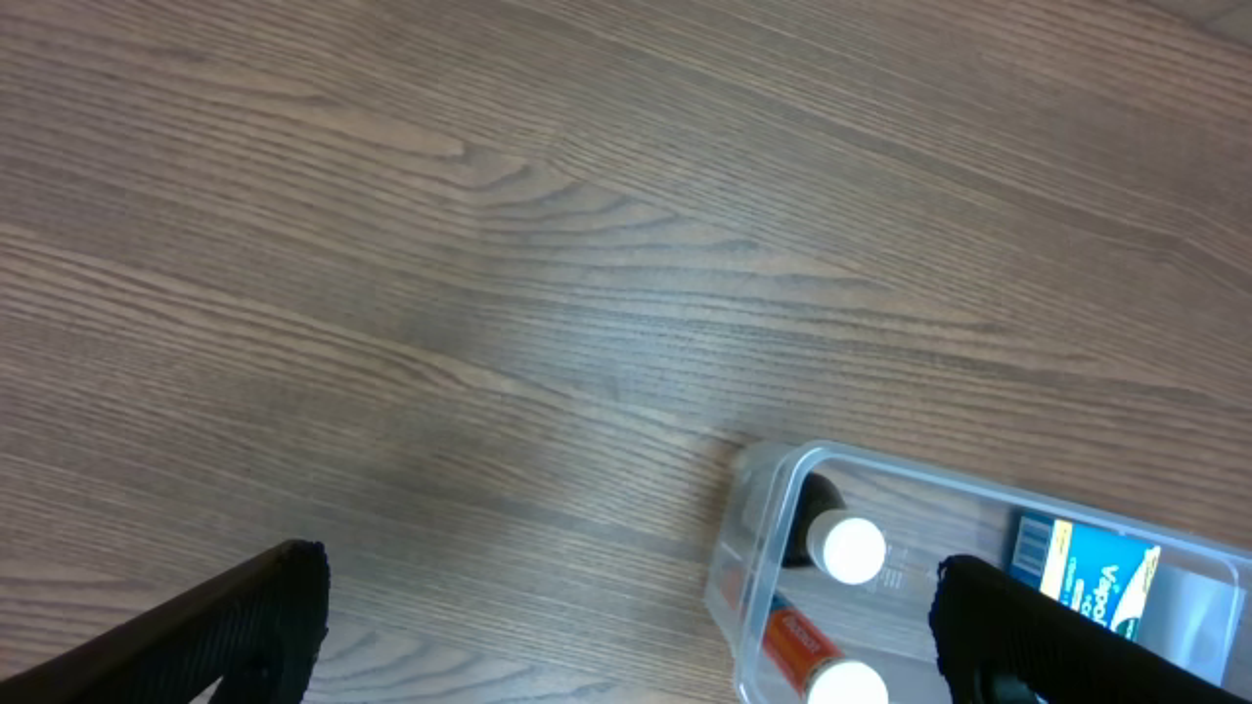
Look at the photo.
1. For my lab report, what is the width of the white cap at <846, 540>? Report lengths in millimetres.
35 mm.
2. Which one is farther, camera-wise: the white cap at <846, 540> or the container at <941, 511>?
The container.
3. the depth at the blue lozenge box at <1088, 566>? Report lengths in millimetres.
392 mm.
